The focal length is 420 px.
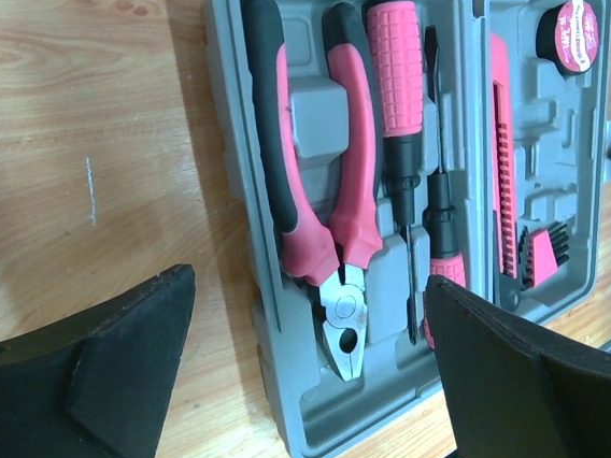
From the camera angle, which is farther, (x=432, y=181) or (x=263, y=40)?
(x=432, y=181)

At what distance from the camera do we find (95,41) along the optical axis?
0.134 metres

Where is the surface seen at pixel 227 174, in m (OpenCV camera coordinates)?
(-0.030, -0.021, 0.161)

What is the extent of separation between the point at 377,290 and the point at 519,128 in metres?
0.136

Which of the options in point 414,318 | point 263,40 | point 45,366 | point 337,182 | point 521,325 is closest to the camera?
point 45,366

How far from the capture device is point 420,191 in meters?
0.196

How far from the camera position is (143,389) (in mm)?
107

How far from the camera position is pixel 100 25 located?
13.4 centimetres

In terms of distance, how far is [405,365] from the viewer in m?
0.218

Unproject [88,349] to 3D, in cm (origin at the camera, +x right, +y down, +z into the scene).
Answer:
(-4.1, 2.3, 8.0)

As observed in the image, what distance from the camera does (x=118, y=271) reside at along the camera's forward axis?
0.150 m

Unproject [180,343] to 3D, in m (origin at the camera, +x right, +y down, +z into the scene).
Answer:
(-0.040, 0.037, 0.135)

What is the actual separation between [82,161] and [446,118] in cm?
15.3

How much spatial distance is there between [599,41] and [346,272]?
8.66 inches

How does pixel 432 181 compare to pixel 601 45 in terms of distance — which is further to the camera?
pixel 601 45

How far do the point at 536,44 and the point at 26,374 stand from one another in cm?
27.7

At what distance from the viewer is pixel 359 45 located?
0.158m

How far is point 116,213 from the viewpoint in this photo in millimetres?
146

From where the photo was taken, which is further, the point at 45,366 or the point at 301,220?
the point at 301,220

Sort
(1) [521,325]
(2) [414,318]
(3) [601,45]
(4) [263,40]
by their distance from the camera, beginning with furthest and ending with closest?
(3) [601,45], (2) [414,318], (4) [263,40], (1) [521,325]

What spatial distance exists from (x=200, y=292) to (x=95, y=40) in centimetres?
9.6

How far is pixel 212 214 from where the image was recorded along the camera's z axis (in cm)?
16.5

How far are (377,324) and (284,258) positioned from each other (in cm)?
6.2
